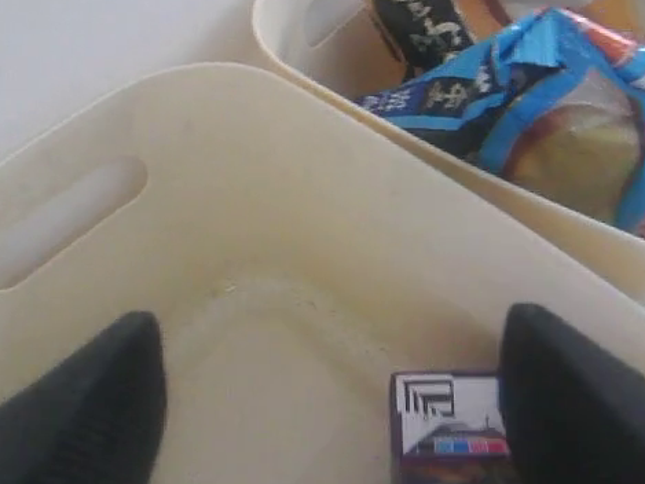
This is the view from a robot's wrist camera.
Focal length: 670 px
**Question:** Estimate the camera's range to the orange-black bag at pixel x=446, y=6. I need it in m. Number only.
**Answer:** 0.293

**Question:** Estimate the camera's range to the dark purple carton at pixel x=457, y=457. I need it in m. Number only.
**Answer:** 0.222

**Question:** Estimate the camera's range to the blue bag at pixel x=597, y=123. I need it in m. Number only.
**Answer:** 0.224

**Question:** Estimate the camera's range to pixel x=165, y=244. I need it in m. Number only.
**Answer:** 0.323

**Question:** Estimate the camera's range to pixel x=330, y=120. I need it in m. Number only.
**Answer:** 0.241

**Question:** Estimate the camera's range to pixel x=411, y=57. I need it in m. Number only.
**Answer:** 0.313

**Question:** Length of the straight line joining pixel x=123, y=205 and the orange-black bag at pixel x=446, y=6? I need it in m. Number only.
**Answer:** 0.169

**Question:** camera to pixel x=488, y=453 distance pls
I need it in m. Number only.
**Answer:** 0.220

